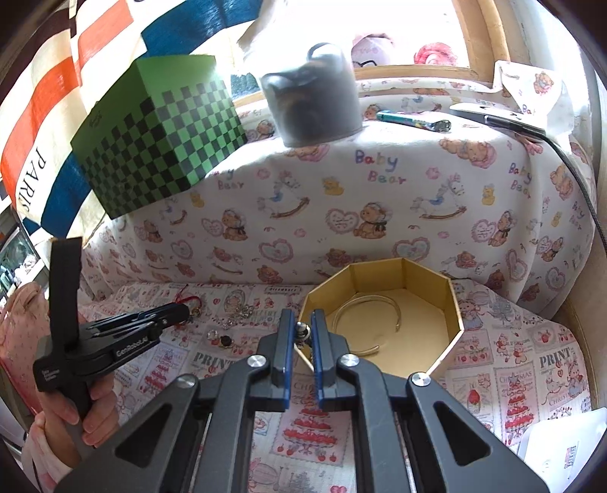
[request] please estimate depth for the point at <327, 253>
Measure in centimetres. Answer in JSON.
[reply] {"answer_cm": 22.3}
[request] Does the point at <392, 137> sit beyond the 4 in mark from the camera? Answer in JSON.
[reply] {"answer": true}
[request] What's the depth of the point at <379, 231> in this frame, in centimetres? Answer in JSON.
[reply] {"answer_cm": 19.6}
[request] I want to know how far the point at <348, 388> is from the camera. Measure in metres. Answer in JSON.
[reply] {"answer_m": 0.071}
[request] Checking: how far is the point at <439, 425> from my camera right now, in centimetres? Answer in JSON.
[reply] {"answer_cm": 4.4}
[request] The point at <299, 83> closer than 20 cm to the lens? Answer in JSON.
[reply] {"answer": true}
